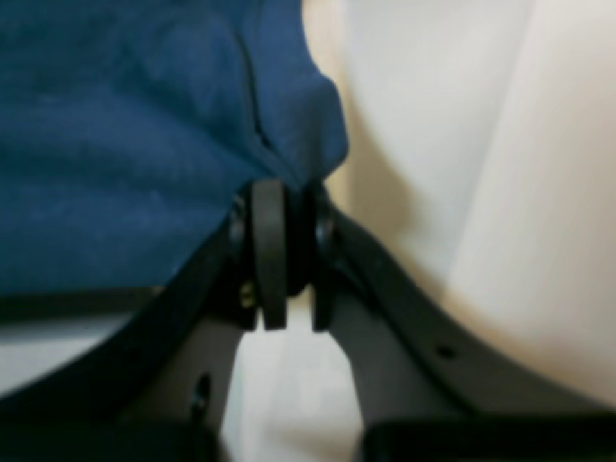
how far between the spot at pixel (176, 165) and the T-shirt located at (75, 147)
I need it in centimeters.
Approximately 3.8 cm.
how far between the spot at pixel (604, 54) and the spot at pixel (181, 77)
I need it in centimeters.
Approximately 26.4 cm.
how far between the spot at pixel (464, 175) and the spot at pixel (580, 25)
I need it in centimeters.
Approximately 12.8 cm.
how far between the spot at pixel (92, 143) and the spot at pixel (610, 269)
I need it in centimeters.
Approximately 31.7 cm.
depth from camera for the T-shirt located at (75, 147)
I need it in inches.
Estimated at 5.3 in.
